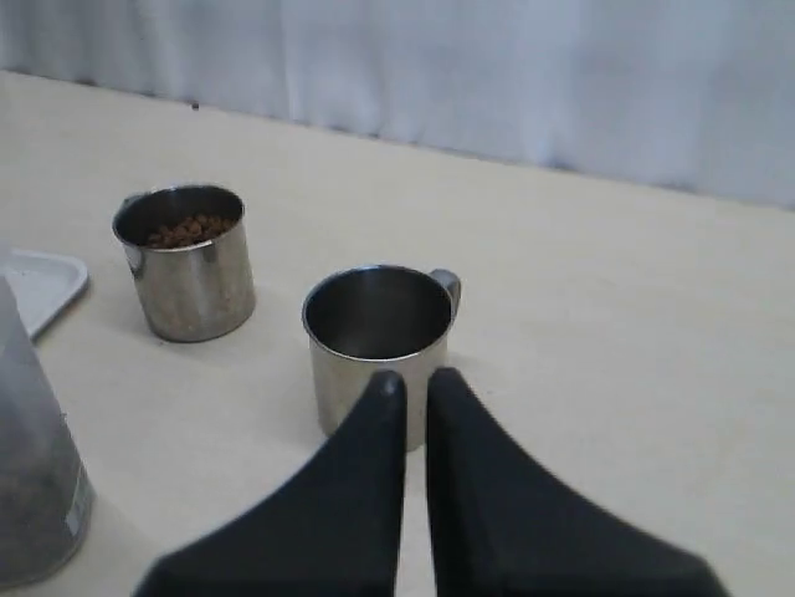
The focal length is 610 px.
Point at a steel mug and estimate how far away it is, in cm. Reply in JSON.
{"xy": [194, 289], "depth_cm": 40.1}
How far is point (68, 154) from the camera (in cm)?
66.0
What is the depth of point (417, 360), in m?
0.312
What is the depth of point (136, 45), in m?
0.745
